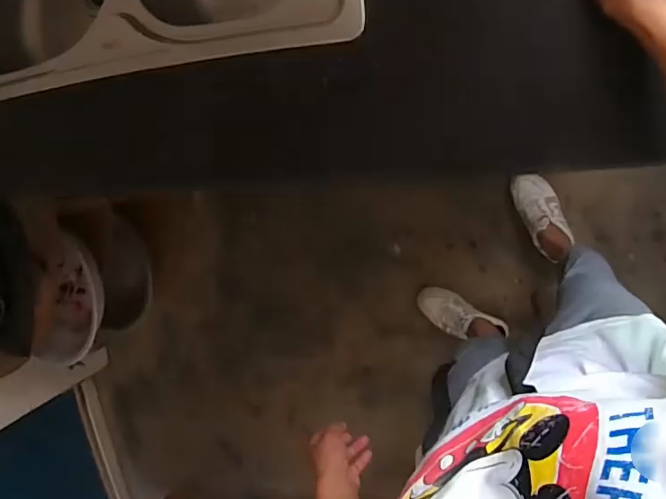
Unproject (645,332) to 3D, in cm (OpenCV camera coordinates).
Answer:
(29.5, 9.0, 46.8)

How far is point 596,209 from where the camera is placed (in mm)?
1207

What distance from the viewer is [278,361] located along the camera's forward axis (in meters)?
1.502

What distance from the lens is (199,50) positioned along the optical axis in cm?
57.6

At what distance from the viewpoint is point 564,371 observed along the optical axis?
443 mm

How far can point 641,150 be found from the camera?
20.81 inches

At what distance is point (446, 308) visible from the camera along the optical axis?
1.310 metres

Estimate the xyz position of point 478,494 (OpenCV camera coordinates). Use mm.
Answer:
(77, 141, 283)

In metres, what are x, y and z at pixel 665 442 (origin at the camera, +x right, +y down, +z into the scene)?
(0.145, 0.094, 0.208)

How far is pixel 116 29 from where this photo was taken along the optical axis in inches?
23.47

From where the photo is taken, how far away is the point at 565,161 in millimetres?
653

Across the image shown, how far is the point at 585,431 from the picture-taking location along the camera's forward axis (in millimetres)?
248

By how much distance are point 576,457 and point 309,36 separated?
455 mm
